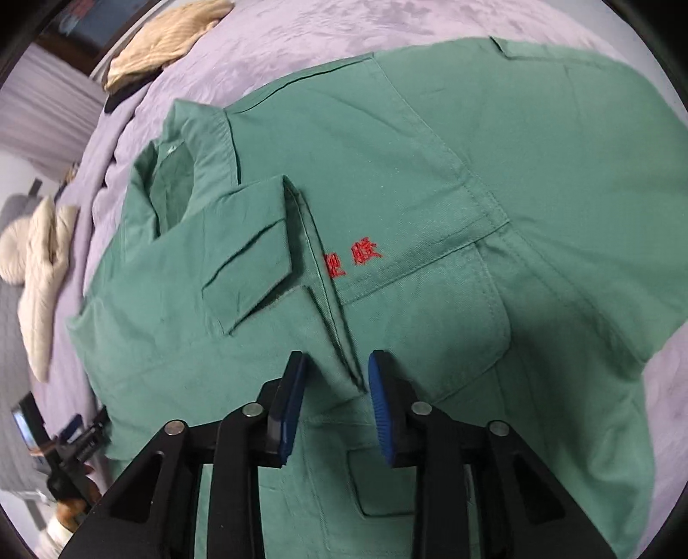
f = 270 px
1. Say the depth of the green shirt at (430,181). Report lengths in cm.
11.6
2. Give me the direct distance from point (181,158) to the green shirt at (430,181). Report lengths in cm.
22.0
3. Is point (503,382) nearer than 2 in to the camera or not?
No
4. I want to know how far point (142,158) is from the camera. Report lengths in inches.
7.9
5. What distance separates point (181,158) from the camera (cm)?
19.4
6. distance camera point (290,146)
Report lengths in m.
0.158
